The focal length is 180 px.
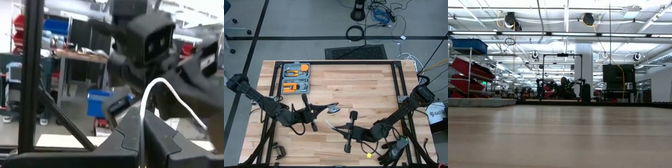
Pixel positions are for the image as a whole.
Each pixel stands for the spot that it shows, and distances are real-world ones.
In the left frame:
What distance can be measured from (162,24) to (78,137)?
1.405 feet

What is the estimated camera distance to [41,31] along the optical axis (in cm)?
46.2

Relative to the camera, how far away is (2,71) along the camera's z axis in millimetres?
2132

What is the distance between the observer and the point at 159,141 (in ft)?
0.211

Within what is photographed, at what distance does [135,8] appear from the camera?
10.07 inches

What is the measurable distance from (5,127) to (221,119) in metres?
2.430

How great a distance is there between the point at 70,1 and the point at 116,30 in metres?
4.831

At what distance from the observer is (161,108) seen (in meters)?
0.203

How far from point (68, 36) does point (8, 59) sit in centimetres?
186.1

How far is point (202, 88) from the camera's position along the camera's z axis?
6.93 inches

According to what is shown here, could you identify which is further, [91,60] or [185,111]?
[91,60]

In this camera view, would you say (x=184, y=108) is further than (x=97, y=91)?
No

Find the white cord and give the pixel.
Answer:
(143, 111)

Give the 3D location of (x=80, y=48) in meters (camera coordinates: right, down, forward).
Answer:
(-0.421, -0.482, 2.441)

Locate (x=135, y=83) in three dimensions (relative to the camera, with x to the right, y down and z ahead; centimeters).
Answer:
(3.0, -0.1, 21.7)

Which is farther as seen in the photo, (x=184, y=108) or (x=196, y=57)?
(x=196, y=57)

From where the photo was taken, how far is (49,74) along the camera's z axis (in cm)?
222.0

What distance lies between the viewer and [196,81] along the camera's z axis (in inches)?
7.14
